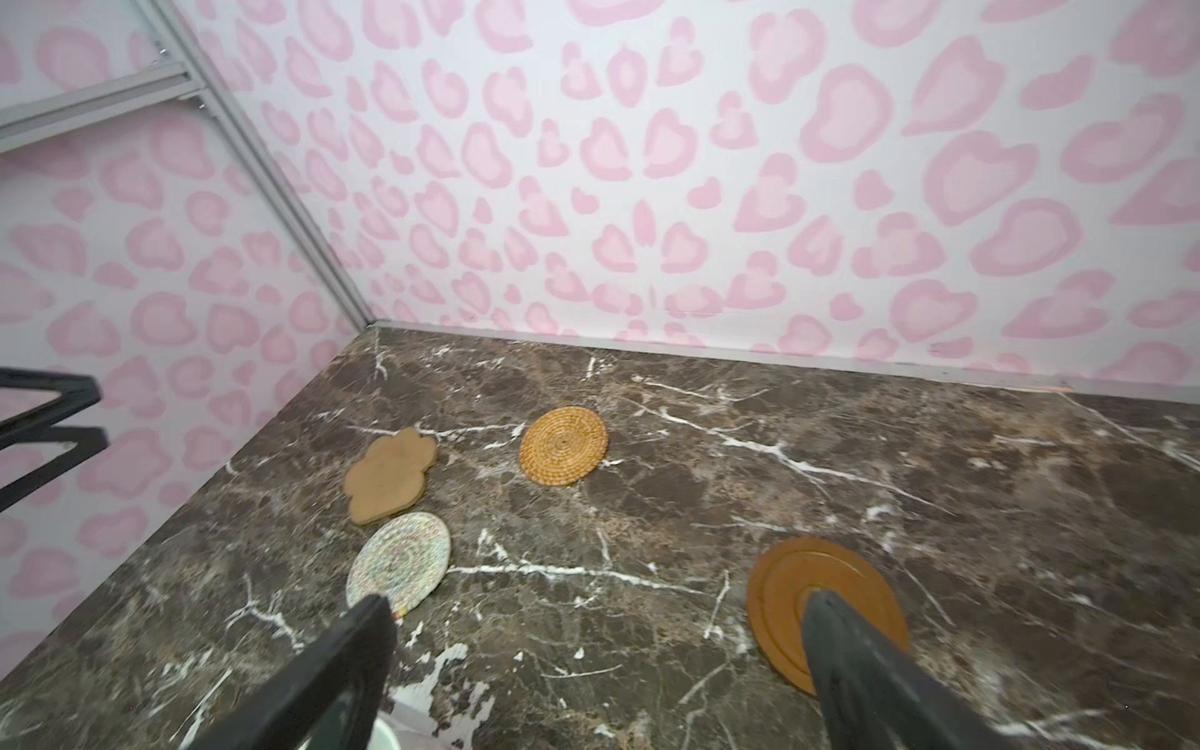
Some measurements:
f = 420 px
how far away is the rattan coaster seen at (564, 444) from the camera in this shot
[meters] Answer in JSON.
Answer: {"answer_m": 0.494}
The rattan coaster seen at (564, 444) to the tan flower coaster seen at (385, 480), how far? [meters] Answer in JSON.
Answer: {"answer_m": 0.224}
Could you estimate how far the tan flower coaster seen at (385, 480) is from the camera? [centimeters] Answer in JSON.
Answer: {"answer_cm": 51.2}
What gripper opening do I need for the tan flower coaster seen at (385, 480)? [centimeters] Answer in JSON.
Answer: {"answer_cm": 11.8}
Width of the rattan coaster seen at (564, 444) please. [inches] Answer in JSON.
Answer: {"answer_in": 4.1}
